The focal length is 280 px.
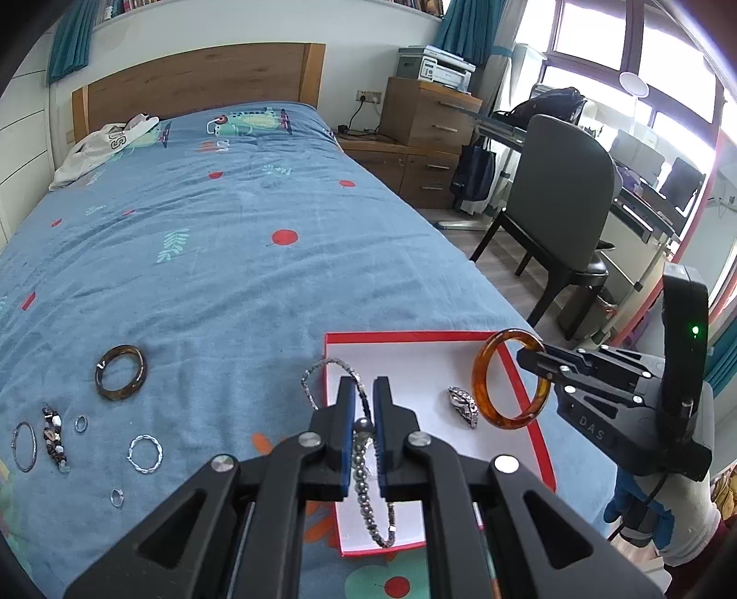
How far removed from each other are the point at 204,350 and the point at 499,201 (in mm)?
1904

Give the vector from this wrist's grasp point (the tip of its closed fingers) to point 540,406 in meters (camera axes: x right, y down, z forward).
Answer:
(0.130, 0.036, 0.041)

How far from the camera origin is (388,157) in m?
1.459

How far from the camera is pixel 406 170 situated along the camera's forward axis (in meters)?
1.550

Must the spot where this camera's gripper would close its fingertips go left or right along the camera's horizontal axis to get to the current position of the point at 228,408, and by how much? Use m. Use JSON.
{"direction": "left", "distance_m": 0.129}

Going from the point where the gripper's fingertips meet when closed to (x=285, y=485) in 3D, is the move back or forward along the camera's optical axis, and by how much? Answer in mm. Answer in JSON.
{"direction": "back", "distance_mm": 73}

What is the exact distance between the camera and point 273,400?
255 millimetres

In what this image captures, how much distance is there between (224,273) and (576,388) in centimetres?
41.5

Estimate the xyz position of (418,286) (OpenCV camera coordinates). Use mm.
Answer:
(77, -35, 402)

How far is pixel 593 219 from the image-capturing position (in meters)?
0.620

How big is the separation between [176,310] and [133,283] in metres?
0.114

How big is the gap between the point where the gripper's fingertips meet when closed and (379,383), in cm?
2.1

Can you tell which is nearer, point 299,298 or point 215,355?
point 215,355

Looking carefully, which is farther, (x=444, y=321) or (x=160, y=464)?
(x=444, y=321)

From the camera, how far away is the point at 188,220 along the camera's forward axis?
454mm

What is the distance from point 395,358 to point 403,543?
19.5 cm

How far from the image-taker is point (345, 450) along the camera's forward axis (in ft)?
0.244

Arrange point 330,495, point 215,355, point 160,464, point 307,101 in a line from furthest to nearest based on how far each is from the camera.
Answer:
point 307,101, point 215,355, point 160,464, point 330,495

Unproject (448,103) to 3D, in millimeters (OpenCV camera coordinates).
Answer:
(488, -1210, 1277)

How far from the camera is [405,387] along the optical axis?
0.949ft

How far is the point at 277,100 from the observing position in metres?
1.232

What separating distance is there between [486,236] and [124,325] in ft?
3.954

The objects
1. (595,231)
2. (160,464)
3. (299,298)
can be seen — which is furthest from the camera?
(595,231)

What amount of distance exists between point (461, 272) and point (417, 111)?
134.0cm

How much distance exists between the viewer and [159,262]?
1.174 ft

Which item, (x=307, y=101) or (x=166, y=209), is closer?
(x=166, y=209)

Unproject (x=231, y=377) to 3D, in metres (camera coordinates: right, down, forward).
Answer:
(-0.135, 0.068, 0.260)
